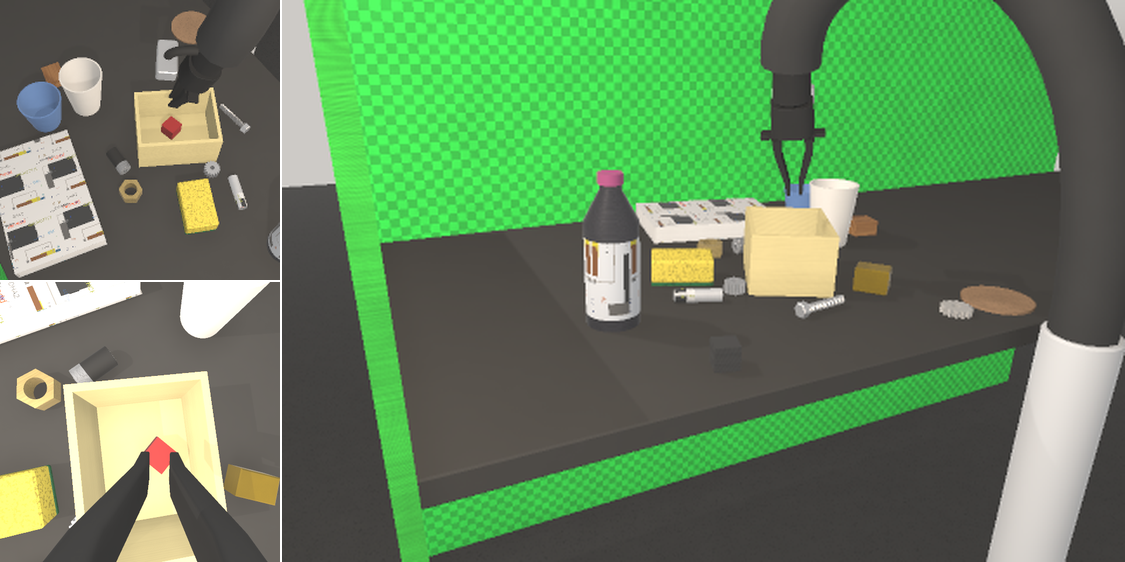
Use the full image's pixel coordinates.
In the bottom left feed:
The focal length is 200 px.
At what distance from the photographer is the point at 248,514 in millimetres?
236

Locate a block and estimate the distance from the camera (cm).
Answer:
(159, 454), 21.2 cm

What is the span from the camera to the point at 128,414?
0.24 meters

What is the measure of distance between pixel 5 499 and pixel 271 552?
31.0cm

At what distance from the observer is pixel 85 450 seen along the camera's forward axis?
0.18m

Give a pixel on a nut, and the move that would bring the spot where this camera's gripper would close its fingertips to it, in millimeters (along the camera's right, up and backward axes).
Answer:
(29, 386), offset (-137, 68, -125)

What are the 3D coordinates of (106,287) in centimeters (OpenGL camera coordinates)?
(-3.7, 15.3, -22.8)

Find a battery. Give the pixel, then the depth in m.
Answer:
(94, 366), 0.226 m

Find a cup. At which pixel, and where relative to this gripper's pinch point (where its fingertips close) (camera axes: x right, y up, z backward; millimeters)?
(214, 304), offset (58, 136, -60)

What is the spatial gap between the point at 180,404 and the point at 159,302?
13.9 cm

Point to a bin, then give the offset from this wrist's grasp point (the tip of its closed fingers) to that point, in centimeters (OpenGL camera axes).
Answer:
(128, 431), offset (-2.5, 1.6, -12.6)

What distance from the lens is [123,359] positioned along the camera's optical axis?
0.25m

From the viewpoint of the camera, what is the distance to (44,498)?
0.707 feet

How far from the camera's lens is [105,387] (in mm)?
162

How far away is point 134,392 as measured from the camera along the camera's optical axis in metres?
0.18

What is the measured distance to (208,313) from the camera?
0.19 metres

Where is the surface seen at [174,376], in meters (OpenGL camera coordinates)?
(0.030, 0.039, -0.162)

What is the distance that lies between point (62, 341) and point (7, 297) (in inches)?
2.50

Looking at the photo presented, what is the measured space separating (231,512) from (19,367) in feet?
1.04
